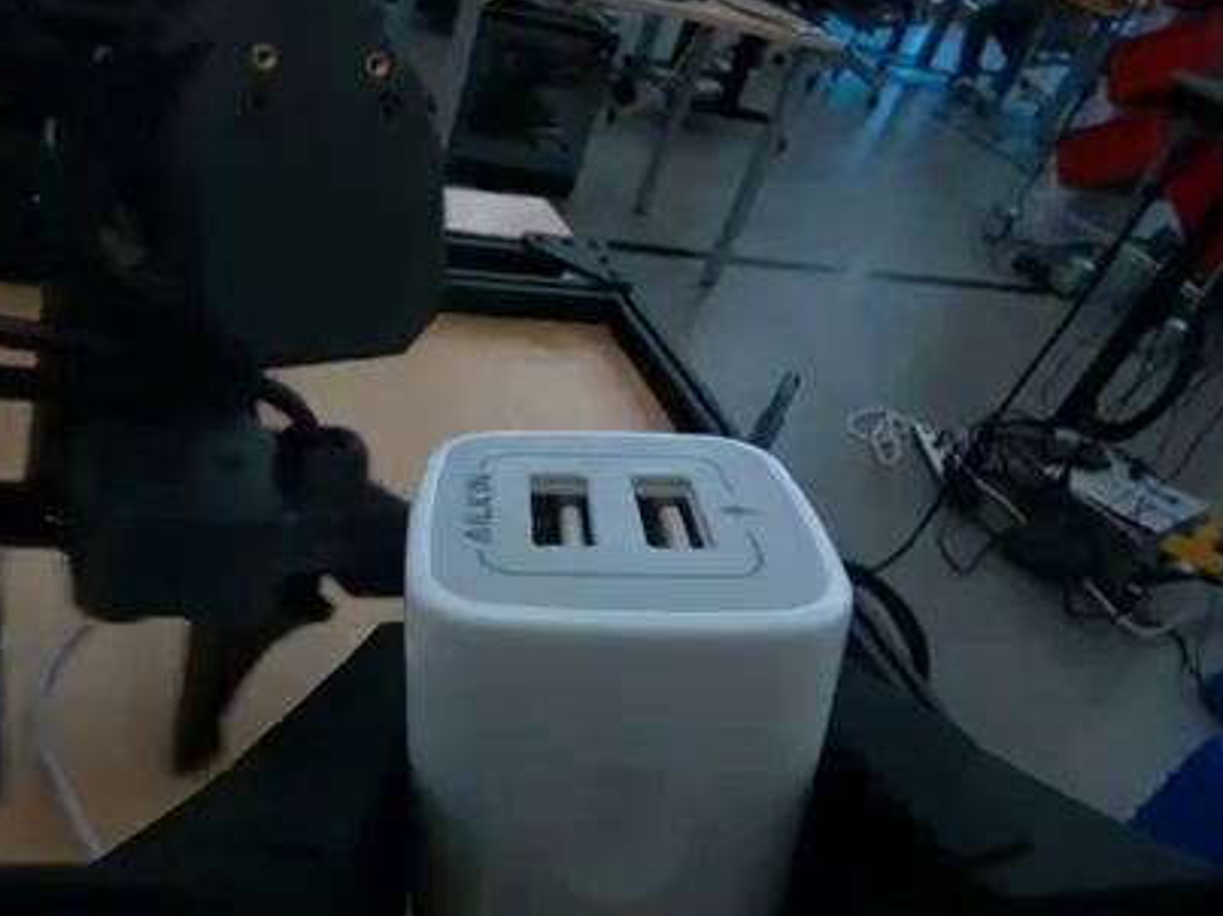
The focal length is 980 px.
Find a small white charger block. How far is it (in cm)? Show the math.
Pixel: (629, 580)
Edges: (408, 718), (826, 718)
Size in the image = 826 - 408 = 418 px
Actual size ≈ 3.1 cm
Distance = focal length * actual size / size in the image = 980 * 3.1 / 418 = 7.3 cm
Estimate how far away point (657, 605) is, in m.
0.069
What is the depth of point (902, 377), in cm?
276.7
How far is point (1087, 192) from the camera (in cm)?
362.8
